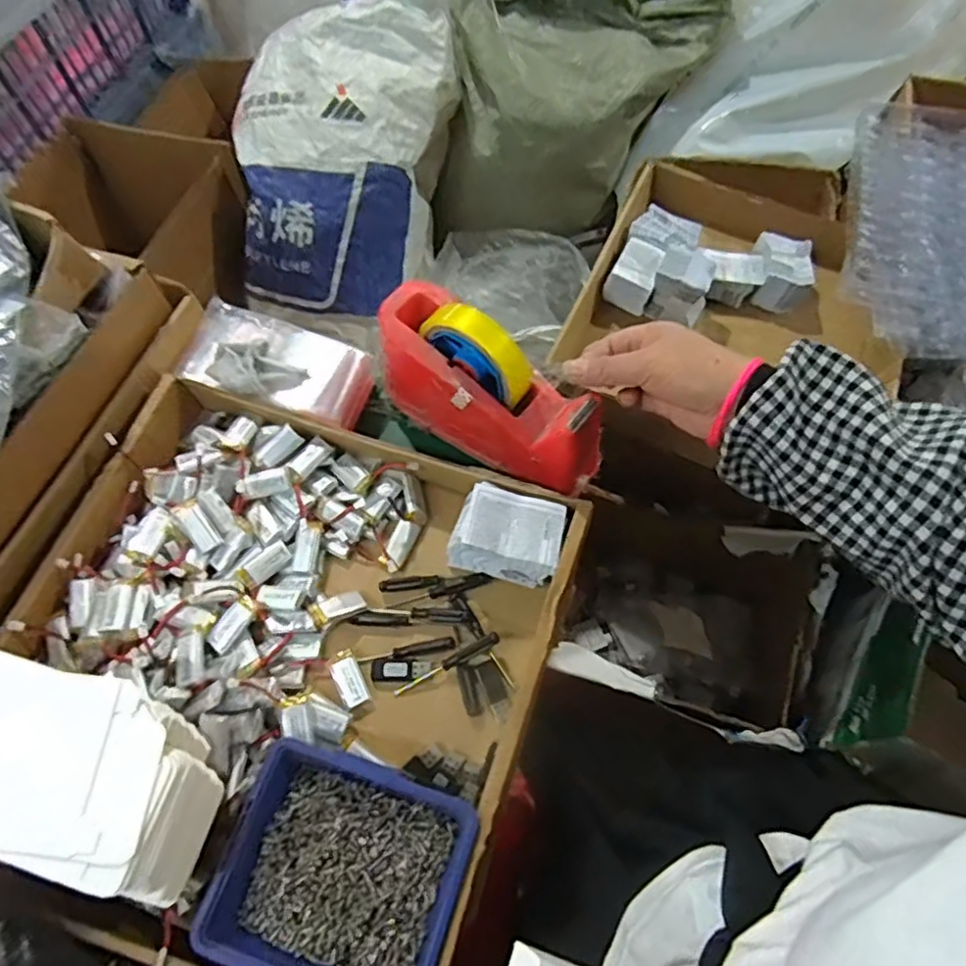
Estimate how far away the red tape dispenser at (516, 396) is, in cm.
51.8
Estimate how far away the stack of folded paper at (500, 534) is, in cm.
50.5
